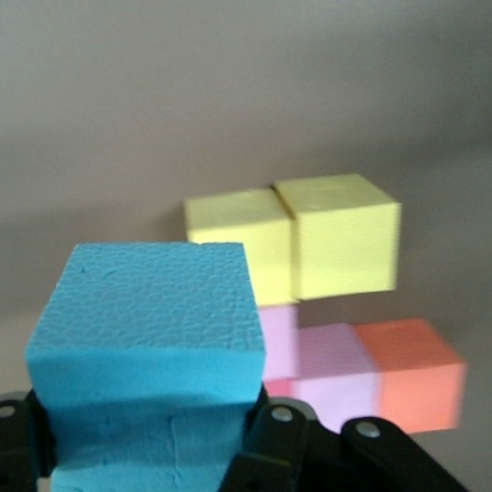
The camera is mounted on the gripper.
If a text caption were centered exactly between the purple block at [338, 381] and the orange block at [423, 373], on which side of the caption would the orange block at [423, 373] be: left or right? right
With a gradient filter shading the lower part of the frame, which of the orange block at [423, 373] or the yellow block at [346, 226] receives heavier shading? the orange block
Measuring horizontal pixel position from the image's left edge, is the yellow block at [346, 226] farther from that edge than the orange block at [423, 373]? no
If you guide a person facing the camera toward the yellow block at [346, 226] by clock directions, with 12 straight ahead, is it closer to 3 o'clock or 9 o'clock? 9 o'clock
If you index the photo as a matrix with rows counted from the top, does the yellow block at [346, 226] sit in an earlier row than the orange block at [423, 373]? yes
